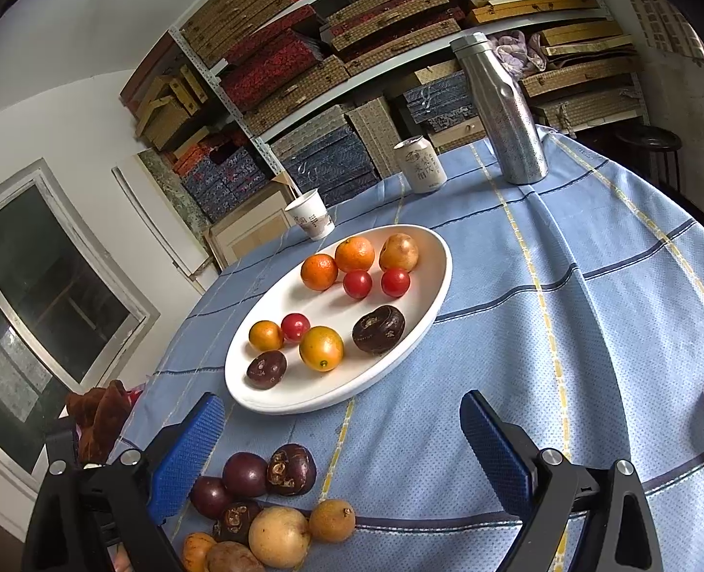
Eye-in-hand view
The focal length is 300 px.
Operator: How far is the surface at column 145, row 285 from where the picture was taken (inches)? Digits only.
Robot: 50.2
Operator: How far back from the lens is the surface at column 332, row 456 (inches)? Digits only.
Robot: 7.5
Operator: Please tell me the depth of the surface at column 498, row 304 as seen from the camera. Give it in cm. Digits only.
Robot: 21.6
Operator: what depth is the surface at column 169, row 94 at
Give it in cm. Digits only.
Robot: 123.4
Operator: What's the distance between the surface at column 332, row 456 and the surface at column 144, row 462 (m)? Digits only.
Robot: 0.157
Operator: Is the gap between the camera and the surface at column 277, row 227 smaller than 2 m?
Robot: Yes
